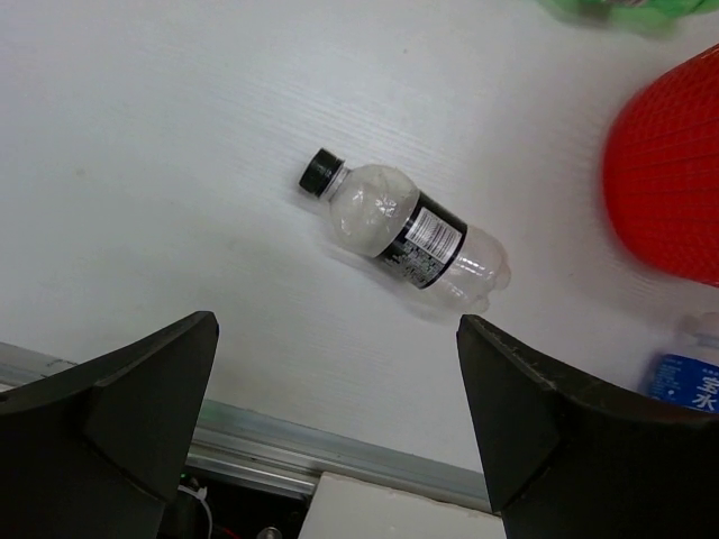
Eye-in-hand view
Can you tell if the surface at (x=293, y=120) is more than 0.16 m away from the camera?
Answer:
yes
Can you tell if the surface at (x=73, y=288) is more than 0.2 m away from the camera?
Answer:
yes
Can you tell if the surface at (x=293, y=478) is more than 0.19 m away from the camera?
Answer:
yes
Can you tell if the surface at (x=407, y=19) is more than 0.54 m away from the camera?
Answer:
no
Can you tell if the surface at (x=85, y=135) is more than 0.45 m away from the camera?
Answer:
no
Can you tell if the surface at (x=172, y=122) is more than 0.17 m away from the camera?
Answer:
yes
